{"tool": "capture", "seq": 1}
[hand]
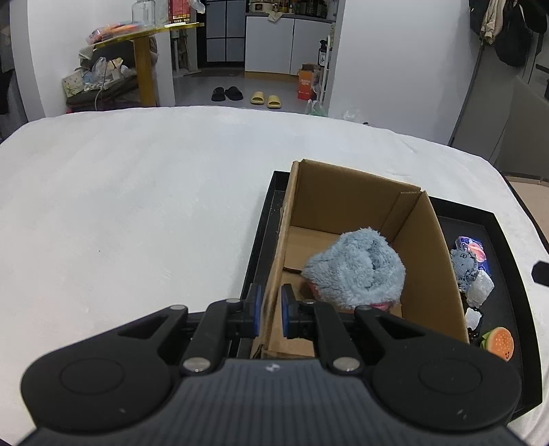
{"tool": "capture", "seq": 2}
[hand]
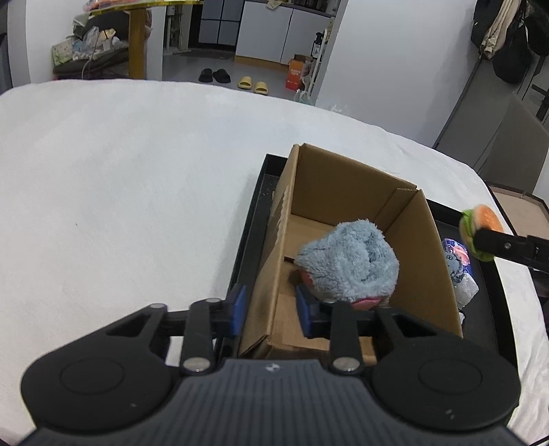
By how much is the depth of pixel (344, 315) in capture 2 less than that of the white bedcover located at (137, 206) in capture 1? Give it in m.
0.260
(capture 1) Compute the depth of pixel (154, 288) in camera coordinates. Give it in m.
0.258
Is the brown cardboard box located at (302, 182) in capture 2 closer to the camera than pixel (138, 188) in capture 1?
Yep
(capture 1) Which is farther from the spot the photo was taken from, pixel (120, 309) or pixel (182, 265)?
pixel (182, 265)
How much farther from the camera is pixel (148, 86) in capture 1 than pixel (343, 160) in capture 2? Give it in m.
0.671
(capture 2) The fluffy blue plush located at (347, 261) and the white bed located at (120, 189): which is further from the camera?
white bed
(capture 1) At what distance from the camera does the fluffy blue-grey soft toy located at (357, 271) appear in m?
0.198
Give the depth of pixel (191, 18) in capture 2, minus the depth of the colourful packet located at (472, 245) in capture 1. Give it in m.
1.789
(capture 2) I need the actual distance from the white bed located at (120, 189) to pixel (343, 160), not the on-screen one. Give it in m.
0.280
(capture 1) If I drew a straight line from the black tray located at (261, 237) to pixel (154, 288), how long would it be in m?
0.138
